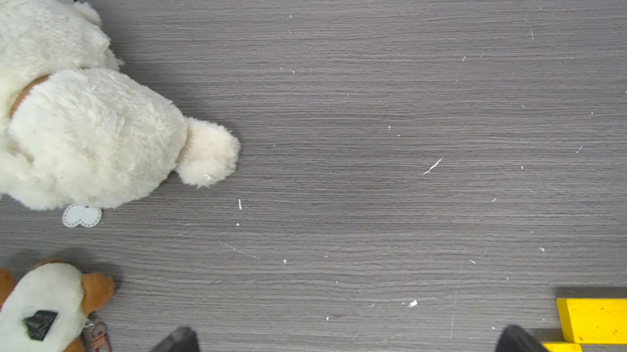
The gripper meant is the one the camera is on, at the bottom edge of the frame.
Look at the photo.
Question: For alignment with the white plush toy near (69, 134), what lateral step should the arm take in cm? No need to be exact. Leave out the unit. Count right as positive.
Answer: -19

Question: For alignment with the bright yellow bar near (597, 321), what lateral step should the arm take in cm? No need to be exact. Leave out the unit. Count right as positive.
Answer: 20

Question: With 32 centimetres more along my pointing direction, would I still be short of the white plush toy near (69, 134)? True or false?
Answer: False

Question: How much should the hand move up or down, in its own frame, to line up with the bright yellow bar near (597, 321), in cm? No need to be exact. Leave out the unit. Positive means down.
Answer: 12

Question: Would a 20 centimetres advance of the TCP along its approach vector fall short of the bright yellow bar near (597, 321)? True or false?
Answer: False

